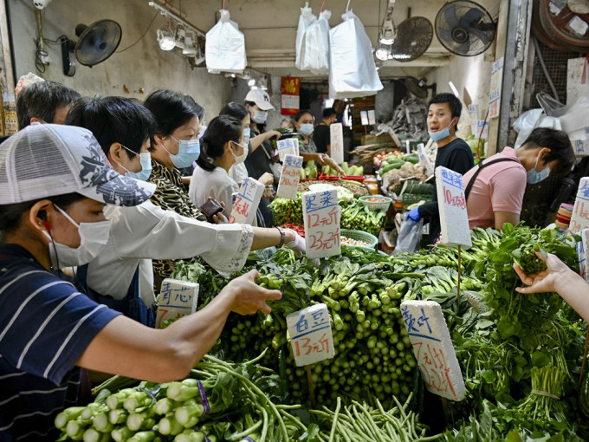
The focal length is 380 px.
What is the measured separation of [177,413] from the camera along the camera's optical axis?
3.64 ft

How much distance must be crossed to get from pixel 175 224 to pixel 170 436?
0.93 m

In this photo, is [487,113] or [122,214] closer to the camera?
[122,214]

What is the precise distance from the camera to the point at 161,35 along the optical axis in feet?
20.9

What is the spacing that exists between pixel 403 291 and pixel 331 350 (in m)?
0.54

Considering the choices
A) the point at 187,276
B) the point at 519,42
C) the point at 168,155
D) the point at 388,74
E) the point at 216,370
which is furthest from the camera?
the point at 388,74

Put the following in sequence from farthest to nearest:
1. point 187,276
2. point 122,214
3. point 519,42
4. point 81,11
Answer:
point 81,11 > point 519,42 > point 187,276 > point 122,214

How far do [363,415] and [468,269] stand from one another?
1.11 m

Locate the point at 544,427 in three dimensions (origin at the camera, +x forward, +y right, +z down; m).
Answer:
(1.29, 0.85, 0.71)

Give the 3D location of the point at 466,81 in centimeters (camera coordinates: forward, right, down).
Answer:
(834, 381, -310)

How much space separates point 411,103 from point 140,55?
828cm

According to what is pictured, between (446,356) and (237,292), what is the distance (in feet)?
2.78

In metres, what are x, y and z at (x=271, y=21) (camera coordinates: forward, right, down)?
(8.73, -0.53, -4.63)

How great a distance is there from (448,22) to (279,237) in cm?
487

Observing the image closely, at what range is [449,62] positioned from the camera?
973 cm

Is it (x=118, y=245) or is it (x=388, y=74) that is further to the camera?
(x=388, y=74)

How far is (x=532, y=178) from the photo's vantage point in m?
3.23

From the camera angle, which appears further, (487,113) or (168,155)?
(487,113)

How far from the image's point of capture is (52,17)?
5.43m

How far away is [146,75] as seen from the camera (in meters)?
8.05

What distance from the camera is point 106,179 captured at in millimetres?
1148

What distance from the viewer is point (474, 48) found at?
5469 mm

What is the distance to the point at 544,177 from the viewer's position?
10.6 feet
